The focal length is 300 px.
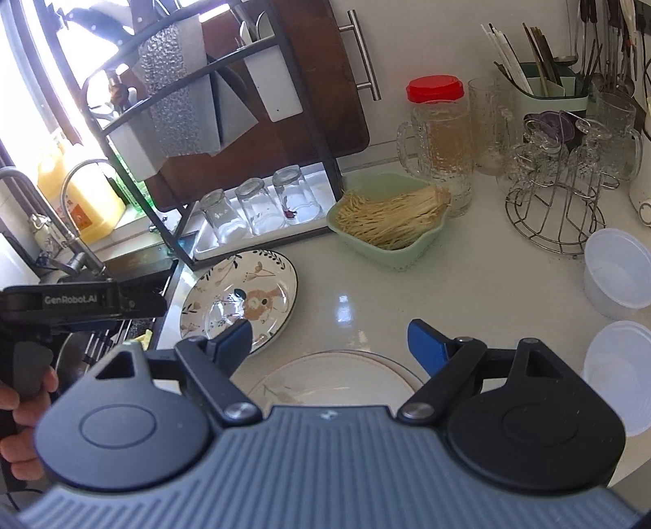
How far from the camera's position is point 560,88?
323 mm

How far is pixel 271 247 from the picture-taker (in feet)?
1.540

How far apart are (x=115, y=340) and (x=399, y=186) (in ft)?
2.216

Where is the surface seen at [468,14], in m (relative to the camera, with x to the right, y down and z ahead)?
(0.227, -0.386, 0.341)

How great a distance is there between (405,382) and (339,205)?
0.817ft

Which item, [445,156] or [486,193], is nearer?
[445,156]

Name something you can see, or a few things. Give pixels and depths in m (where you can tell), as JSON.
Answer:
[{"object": "plain pale plate", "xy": [334, 379], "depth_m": 0.267}, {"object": "red-lidded jar", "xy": [435, 94], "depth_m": 0.374}, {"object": "wire cup stand", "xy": [557, 204]}]

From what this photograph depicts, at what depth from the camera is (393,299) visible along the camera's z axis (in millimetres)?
347

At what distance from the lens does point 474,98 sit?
15.14 inches

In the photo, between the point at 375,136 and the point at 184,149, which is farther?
the point at 375,136

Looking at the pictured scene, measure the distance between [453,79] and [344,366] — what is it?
0.419 m

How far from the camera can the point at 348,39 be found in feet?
1.208

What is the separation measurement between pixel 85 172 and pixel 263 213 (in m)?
0.538

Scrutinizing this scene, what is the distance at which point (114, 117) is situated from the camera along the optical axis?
11.79 inches

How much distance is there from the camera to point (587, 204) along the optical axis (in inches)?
13.19

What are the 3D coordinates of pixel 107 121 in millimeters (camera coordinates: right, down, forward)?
(-304, -176, 300)

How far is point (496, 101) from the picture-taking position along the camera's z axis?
1.208 ft
